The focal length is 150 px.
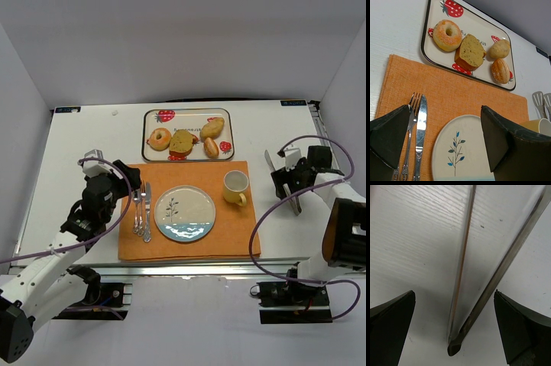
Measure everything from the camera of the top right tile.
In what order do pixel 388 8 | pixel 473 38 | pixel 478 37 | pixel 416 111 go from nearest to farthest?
pixel 416 111
pixel 388 8
pixel 473 38
pixel 478 37

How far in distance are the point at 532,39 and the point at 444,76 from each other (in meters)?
0.592

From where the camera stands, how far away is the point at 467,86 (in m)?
0.404

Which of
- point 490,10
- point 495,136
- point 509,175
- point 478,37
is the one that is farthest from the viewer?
point 490,10

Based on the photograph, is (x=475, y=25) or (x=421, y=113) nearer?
(x=421, y=113)

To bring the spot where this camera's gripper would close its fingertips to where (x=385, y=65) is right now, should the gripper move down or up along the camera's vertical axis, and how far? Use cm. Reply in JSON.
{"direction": "up", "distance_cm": 7.3}

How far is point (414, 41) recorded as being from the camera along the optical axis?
0.369 metres

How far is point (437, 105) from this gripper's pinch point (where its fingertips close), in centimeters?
19.7

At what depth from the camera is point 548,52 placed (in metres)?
0.831

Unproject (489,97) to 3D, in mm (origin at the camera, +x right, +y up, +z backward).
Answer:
(85, -22, -442)

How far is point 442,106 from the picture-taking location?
34.8 centimetres

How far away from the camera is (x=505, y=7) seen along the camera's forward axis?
604mm

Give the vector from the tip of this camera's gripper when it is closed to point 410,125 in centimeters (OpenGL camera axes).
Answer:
(-8.2, -5.0, -13.9)

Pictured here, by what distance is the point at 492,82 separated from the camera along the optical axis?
0.487 metres

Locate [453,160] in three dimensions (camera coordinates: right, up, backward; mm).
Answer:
(-15, -150, -315)

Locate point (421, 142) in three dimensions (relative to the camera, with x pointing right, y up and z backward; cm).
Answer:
(-7.8, -10.4, -29.4)

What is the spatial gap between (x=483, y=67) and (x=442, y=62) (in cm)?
15.1

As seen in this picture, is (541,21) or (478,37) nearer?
(478,37)

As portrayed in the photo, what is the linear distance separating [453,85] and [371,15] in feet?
0.828

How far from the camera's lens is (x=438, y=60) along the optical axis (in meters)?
0.390

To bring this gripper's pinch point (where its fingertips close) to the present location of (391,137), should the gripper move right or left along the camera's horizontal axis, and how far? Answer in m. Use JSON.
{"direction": "left", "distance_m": 0.033}

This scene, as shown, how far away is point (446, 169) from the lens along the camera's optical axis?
0.984 feet

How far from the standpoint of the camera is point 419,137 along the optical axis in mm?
294

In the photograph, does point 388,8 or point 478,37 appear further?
point 478,37

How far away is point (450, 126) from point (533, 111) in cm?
38.5

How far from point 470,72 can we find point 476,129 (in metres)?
0.168

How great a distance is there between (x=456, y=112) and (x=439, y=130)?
2.57 inches
